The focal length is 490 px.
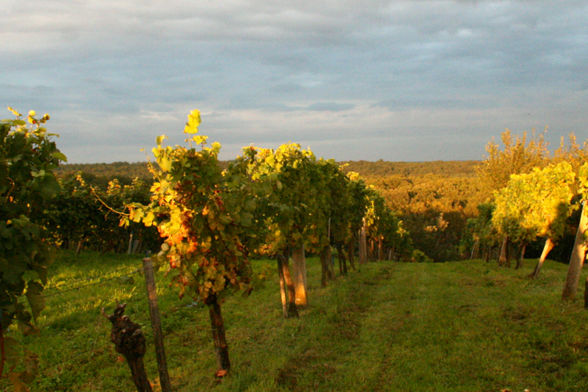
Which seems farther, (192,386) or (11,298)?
(192,386)

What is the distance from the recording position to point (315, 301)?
575 inches

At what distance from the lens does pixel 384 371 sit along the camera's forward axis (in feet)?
29.4

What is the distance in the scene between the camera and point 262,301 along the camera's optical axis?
50.3 ft

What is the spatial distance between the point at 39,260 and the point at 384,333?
351 inches

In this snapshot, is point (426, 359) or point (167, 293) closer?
point (426, 359)

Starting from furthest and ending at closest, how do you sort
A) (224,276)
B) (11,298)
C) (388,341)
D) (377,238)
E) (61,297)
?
1. (377,238)
2. (61,297)
3. (388,341)
4. (224,276)
5. (11,298)

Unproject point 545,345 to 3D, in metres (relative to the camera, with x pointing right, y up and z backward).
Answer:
(5.23, -3.06, -10.29)

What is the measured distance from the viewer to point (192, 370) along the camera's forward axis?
359 inches

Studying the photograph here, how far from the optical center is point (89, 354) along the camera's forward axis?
31.6 ft

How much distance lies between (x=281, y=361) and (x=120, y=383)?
266cm

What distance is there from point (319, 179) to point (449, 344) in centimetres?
635

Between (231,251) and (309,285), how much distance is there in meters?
10.8

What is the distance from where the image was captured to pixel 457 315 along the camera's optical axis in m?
13.5

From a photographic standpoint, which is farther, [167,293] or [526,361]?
[167,293]

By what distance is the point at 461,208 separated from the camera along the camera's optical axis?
71.3m

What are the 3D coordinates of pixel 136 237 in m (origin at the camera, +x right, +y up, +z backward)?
(-7.76, -1.99, -25.05)

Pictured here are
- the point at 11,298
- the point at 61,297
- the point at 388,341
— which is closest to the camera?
the point at 11,298

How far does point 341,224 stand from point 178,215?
12.3m

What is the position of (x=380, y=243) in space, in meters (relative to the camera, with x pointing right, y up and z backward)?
(7.34, -3.86, -41.41)

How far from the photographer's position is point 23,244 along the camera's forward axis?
385 centimetres

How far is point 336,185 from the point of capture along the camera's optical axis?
1888 centimetres

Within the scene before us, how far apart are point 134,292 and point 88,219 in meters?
11.2
